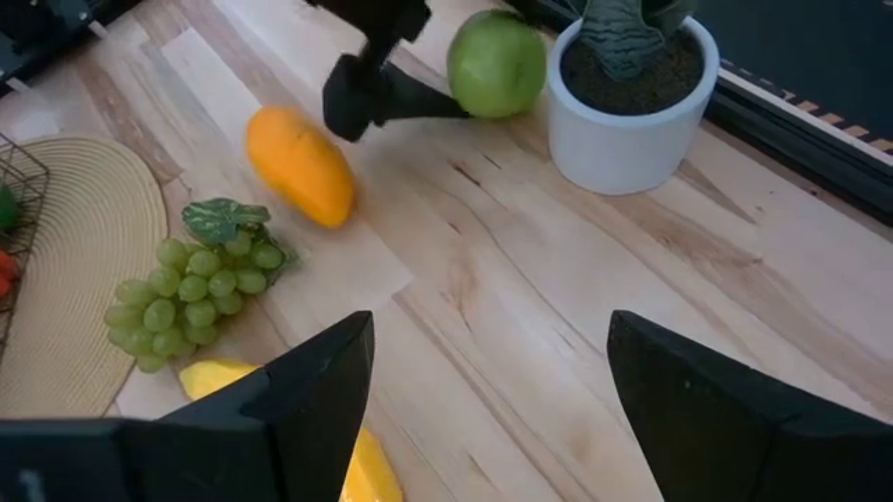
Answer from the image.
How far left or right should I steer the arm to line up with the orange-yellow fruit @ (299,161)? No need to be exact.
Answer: Left by 5 inches
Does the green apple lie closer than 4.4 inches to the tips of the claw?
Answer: No
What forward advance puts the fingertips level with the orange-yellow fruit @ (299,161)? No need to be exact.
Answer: Approximately 9 inches
